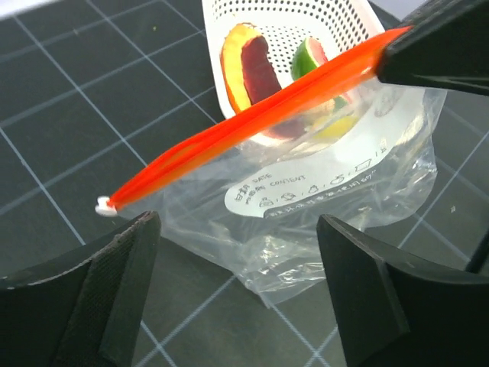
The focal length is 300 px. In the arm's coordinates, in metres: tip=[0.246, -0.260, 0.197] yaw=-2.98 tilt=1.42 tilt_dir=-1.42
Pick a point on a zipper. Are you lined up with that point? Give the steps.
Zipper: at (252, 118)
Spot straight below the gripper: (223, 295)
Error right in the picture ≈ 0.003 m
Error up in the picture ≈ 0.033 m
Picture right, in the arm's axes = (cos(yaw), sin(yaw)) = (cos(-2.98), sin(-2.98)) = (-0.987, -0.161)
Picture up, in the arm's axes = (-sin(yaw), cos(yaw)) = (0.161, -0.987)
Move = error right · picture right + error up · picture up = 0.003 · (-0.987, -0.161) + 0.033 · (0.161, -0.987) = (0.002, -0.033) m
Target = tip + move = (0.246, -0.260) + (0.002, -0.033) = (0.248, -0.293) m
Length of the move = √(0.002² + (-0.033)²) = 0.033 m
Lined up (within 0.02 m)? 0.033 ≥ 0.02, so no
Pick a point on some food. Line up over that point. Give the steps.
Food: at (248, 73)
Spot straight below the gripper: (223, 295)
Error right in the picture ≈ 0.024 m
Error up in the picture ≈ 0.284 m
Picture right, in the arm's axes = (cos(yaw), sin(yaw)) = (cos(-2.98), sin(-2.98)) = (-0.987, -0.161)
Picture up, in the arm's axes = (-sin(yaw), cos(yaw)) = (0.161, -0.987)
Move = error right · picture right + error up · picture up = 0.024 · (-0.987, -0.161) + 0.284 · (0.161, -0.987) = (0.022, -0.284) m
Target = tip + move = (0.246, -0.260) + (0.022, -0.284) = (0.268, -0.544) m
Length of the move = √(0.022² + (-0.284)²) = 0.285 m
Lined up before the move (within 0.02 m)? 0.285 ≥ 0.02, so no
